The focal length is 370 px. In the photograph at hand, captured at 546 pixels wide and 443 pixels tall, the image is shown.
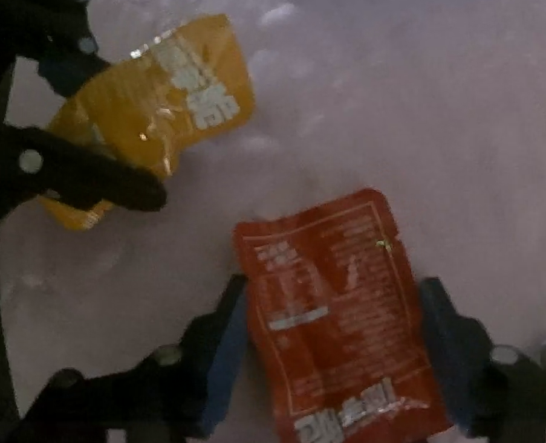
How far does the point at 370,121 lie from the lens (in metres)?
0.158

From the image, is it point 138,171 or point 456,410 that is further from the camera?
point 138,171

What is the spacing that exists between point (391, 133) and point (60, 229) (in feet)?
0.578

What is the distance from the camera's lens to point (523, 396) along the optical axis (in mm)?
59

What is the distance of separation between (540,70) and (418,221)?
0.114 metres

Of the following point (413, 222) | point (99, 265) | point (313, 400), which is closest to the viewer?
point (313, 400)

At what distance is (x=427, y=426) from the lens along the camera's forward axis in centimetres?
11.3

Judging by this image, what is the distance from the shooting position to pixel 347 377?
0.124 meters

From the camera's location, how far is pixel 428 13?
0.168 meters

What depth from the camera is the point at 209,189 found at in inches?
6.49

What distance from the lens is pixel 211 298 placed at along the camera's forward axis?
0.499ft

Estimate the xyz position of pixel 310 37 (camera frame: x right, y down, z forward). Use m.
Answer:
(0.017, -0.096, 0.177)

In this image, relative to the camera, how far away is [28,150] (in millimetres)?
103

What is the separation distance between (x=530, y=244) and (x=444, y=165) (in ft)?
0.171

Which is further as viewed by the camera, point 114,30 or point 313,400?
point 114,30

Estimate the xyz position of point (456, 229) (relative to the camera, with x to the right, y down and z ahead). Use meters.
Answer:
(0.075, 0.004, 0.138)

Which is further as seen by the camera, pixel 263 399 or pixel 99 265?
pixel 99 265

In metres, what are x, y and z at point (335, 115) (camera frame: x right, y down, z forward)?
(0.028, -0.048, 0.162)

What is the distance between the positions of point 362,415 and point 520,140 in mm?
139

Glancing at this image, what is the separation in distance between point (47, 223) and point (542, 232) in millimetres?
249

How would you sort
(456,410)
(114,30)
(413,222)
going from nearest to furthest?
(456,410), (413,222), (114,30)

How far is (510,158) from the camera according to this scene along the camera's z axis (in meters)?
0.140

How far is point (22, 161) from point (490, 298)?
7.06 inches
